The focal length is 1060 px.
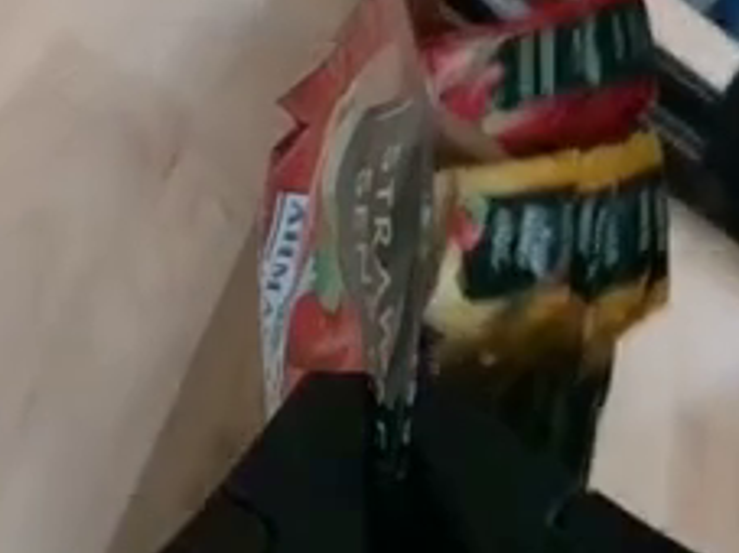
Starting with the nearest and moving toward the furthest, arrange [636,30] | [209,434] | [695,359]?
[209,434], [636,30], [695,359]

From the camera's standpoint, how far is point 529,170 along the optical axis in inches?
11.26

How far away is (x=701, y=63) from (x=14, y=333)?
1.307ft

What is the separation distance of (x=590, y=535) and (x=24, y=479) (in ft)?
0.564

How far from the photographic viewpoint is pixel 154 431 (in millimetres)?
242

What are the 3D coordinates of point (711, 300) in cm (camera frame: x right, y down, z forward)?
(13.2, 0.9, 42.4)

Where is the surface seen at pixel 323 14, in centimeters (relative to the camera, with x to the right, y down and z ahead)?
(-1.7, -9.6, 38.0)

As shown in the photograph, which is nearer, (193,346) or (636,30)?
(193,346)

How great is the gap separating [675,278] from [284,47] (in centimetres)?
17.8

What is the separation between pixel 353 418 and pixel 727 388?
33.5 centimetres

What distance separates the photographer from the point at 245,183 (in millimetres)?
306

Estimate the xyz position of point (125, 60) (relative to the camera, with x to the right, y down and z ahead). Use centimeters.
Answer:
(-7.3, -6.5, 30.5)

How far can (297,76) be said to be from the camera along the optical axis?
35.0 cm

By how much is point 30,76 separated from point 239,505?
23.5 cm

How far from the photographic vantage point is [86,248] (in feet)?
0.849

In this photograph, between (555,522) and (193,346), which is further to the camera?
(193,346)

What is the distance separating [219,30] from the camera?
0.339 metres

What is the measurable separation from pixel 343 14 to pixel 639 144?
5.80 inches

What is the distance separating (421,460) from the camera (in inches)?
3.26

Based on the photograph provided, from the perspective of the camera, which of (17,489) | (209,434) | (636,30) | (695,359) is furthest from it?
(695,359)

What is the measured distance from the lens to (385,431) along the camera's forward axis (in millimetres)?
88

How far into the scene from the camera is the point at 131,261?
265 mm
